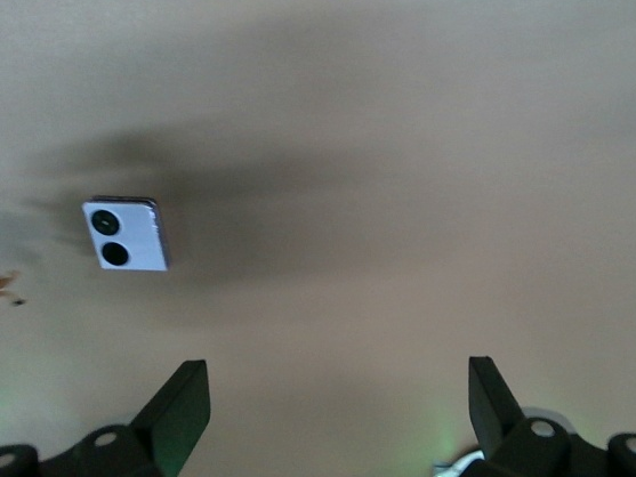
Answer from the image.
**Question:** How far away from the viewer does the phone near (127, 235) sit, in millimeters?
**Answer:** It's about 475 millimeters away.

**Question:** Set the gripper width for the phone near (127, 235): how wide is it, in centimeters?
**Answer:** Roughly 8.0 centimeters.

